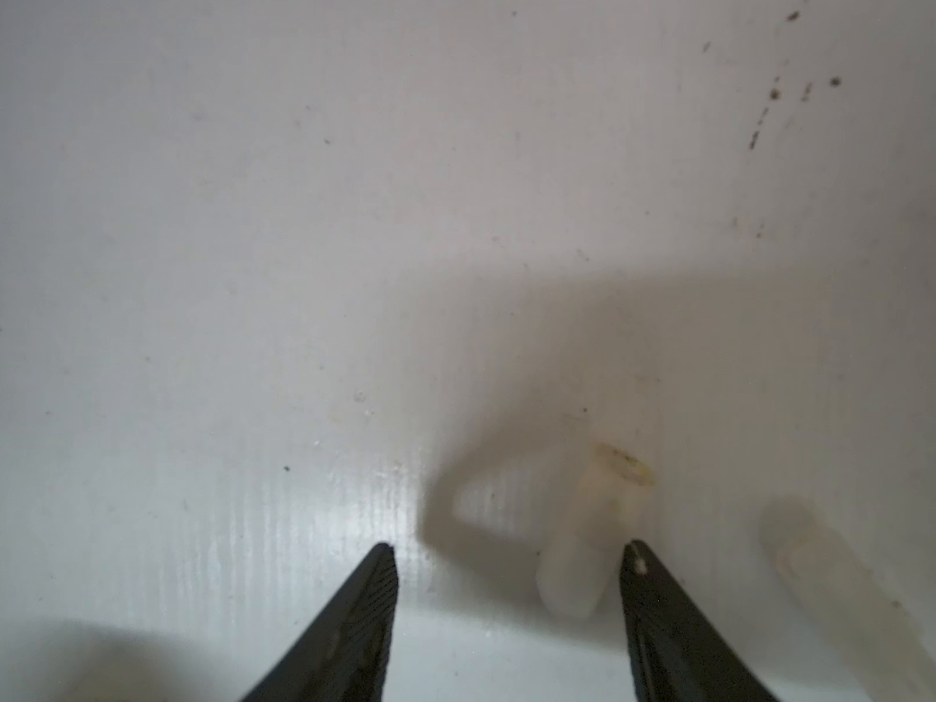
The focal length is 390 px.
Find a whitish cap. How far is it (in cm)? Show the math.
Location: (580, 547)
Edges: (556, 612), (630, 456)
Apparent size = √((630 − 556)² + (612 − 456)²) = 173 px
Physical size ≈ 4.4 cm
Distance = focal length × physical size ÷ apparent size = 390 × 4.4 ÷ 173 = 9.9 cm
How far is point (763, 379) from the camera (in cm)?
9.2
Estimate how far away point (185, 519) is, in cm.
11.3
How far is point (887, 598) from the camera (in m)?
0.092
